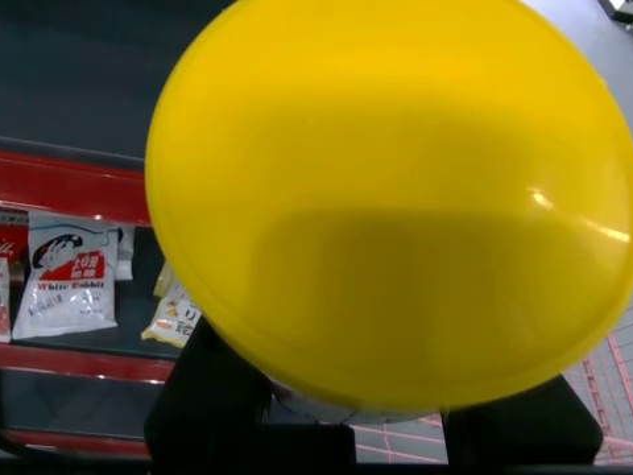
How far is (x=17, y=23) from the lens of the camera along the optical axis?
36.0 cm

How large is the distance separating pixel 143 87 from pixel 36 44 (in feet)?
0.33

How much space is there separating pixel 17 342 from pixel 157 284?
7.95 inches

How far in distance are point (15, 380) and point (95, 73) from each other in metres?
0.86

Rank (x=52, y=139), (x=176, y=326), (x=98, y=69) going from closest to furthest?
1. (x=52, y=139)
2. (x=98, y=69)
3. (x=176, y=326)

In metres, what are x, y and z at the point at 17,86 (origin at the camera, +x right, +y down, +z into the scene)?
(-0.220, -0.111, 0.313)

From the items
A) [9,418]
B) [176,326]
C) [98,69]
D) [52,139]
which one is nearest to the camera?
[52,139]

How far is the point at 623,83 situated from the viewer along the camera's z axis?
2.39 m

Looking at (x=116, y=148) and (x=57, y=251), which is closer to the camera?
(x=116, y=148)

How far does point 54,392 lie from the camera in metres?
0.91

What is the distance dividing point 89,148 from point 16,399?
867mm

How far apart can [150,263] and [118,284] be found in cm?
5.9

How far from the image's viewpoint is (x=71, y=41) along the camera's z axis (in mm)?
359

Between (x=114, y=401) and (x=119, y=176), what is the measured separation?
811 mm

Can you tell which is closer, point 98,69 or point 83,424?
point 98,69

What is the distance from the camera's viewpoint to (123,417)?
2.996 ft

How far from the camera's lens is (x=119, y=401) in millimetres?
927

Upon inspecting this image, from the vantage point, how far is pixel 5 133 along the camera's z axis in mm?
283

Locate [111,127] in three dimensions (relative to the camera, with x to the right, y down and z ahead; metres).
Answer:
(-0.147, -0.079, 0.305)

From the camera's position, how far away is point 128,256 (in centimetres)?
67.7

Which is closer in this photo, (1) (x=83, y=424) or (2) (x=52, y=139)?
(2) (x=52, y=139)

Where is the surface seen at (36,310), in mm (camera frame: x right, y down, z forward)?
(-402, 105, 610)

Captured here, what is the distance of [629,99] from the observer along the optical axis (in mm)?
2320
